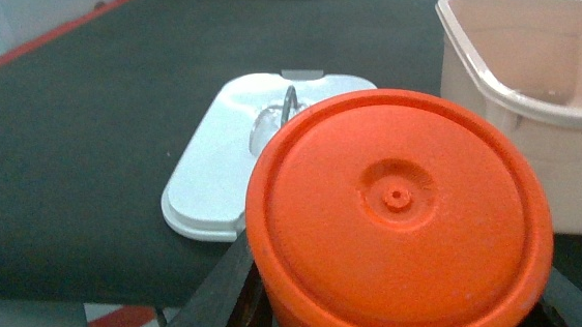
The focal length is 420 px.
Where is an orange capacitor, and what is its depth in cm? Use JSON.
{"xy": [398, 221], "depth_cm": 6.4}
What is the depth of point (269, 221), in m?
0.06
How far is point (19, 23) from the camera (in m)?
0.81
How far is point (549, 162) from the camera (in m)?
0.31
